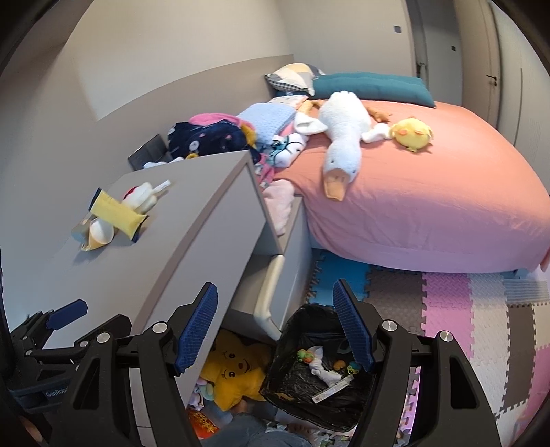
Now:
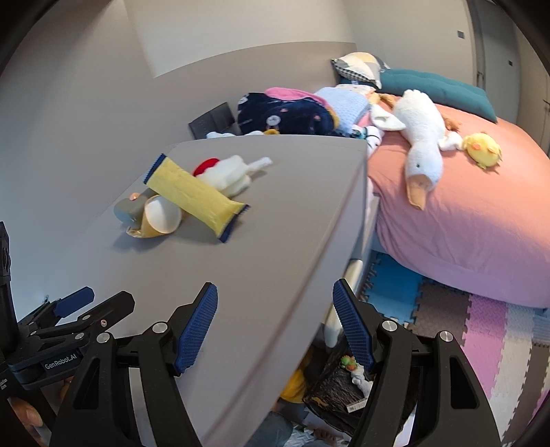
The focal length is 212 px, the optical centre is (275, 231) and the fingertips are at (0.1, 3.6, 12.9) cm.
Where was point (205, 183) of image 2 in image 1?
[124, 205]
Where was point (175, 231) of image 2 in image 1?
[111, 242]
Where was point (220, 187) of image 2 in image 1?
[134, 206]
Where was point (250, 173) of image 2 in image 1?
[157, 193]
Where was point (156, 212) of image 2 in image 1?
[97, 229]
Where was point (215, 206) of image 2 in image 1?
[128, 219]
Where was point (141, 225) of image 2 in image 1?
[88, 240]
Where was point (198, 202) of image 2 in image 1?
[119, 218]
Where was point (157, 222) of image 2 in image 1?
[99, 237]
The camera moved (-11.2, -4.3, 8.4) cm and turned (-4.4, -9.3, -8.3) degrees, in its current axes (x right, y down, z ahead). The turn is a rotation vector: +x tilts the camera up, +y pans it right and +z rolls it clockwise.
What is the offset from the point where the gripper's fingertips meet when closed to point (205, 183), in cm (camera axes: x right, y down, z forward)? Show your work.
Match in image 1: (124, 205)
Lens distortion: too large to triangulate
Depth by eye ≈ 22.8 cm
Right of the camera ≈ -8.0 cm
Down from the camera ≈ -5.4 cm
Offset = (right, down, depth) − fingertips = (-8.0, -5.4, 22.8) − (0.1, 3.6, 12.9) = (-8.1, -9.0, 9.9) cm
Would closing now pinch that exact spot? no
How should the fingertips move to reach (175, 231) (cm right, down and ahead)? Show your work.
Match in image 1: (111, 242)
Lens distortion: too large to triangulate
Depth by eye ≈ 25.3 cm
Right of the camera ≈ -13.0 cm
Down from the camera ≈ 0.1 cm
Offset = (right, down, depth) − fingertips = (-13.0, 0.1, 25.3) − (0.1, 3.6, 12.9) = (-13.1, -3.5, 12.4) cm
Would closing now pinch that exact spot? no
